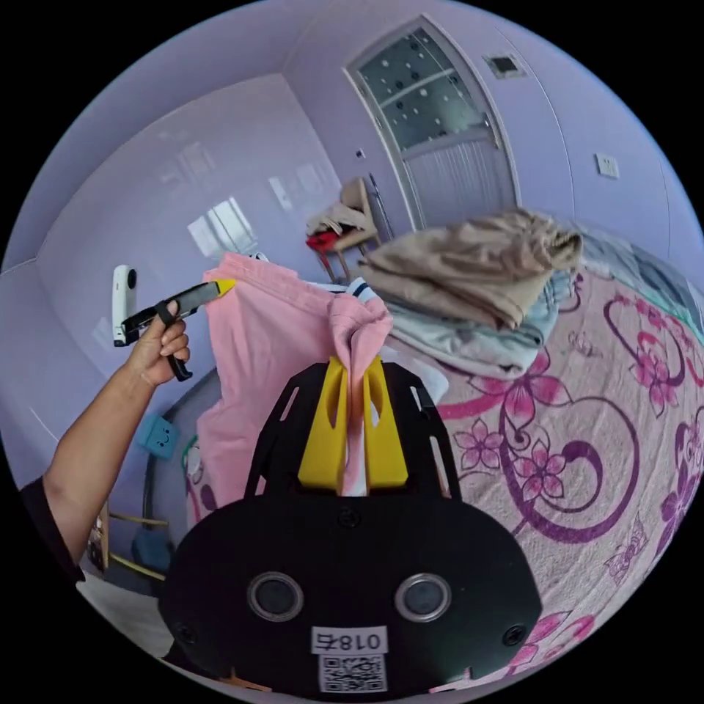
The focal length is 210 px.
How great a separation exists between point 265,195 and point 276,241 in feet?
1.671

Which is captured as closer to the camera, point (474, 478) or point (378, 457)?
point (378, 457)

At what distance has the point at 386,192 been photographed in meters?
1.378

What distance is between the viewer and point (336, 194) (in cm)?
181.9

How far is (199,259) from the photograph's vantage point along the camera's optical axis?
1.597 metres

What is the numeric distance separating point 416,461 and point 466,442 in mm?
203

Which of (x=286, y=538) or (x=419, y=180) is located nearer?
(x=286, y=538)

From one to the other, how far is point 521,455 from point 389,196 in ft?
6.201

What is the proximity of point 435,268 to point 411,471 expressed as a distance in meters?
0.283

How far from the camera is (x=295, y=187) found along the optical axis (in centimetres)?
163.6

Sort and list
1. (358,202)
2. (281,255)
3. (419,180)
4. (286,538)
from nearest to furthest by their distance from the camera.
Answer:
(286,538)
(419,180)
(358,202)
(281,255)

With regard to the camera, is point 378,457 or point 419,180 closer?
point 378,457

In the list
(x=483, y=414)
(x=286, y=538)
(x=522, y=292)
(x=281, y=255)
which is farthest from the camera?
(x=281, y=255)

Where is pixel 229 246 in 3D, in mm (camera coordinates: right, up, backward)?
(-1235, 1127, -1680)

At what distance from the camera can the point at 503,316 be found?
0.196 m

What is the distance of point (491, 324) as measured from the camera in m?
0.216

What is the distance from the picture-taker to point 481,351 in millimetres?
249

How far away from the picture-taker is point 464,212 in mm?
1024

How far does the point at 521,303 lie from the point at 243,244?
90.28 inches

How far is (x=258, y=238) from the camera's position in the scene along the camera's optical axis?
176.1 cm

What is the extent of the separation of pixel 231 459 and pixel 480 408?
0.370m

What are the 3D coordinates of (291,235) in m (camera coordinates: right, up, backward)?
(-0.640, 1.283, -1.876)

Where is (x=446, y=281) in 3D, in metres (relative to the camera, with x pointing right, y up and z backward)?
(0.132, 0.109, -0.261)
